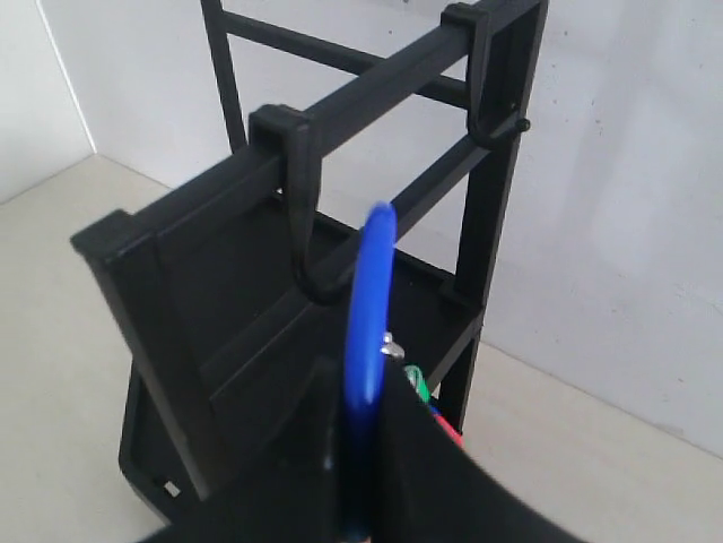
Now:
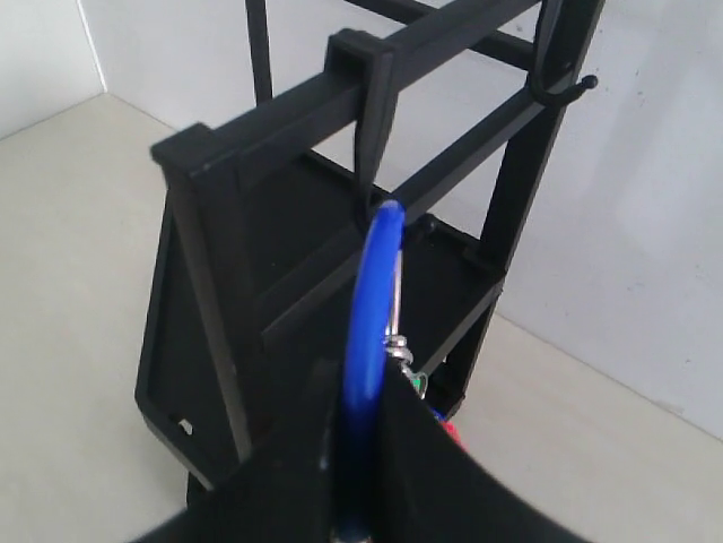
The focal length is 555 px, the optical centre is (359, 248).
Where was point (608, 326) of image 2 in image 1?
[598, 350]
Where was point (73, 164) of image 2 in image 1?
[64, 227]
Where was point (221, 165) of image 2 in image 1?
[138, 249]
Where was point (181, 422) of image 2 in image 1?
[166, 485]
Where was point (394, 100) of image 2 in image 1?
[318, 166]
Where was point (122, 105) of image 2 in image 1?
[110, 166]
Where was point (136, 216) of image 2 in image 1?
hidden
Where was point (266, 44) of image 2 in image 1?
[235, 102]
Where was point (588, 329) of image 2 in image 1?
[579, 354]
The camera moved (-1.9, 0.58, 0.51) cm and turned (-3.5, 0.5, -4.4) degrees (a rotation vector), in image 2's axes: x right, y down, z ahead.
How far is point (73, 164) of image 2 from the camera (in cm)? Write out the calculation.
Match in image 1: (64, 227)
Lens distortion: small
With the camera's turn undone = (64, 227) rotated by (3.5, -0.5, 4.4) degrees = (60, 170)
Disparity in x = 60 − 73 = -13 px
Pixels from centre = 60 − 359 = -299 px
Depth = (focal length × move right − pixels from centre × move ahead) ÷ disparity = (555 × (-1.9) − (-299) × 0.51) ÷ (-13) = (-1054.5 − (-152.49)) ÷ (-13) = -902.01 ÷ (-13) = 69.4 cm
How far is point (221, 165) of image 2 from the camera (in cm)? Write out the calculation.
Match in image 1: (138, 249)
Lens distortion: small
With the camera's turn undone = (138, 249) rotated by (3.5, -0.5, 4.4) degrees = (134, 198)
Disparity in x = 134 − 221 = -87 px
Pixels from centre = 134 − 359 = -225 px
Depth = (focal length × move right − pixels from centre × move ahead) ÷ disparity = (555 × (-1.9) − (-225) × 0.51) ÷ (-87) = (-1054.5 − (-114.75)) ÷ (-87) = -939.75 ÷ (-87) = 10.8 cm
